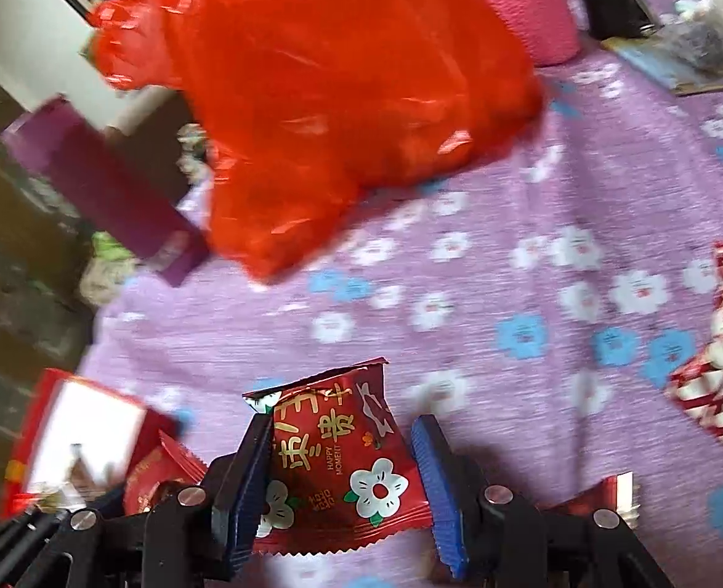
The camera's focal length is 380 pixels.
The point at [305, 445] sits 10.6 centimeters from the camera.
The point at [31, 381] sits 203.4 centimeters from the camera.
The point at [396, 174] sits 22.9 centimeters from the camera.
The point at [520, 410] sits 12.9 centimeters from the camera.
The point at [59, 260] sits 234.7 centimeters from the camera.
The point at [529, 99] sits 20.5 centimeters from the camera.
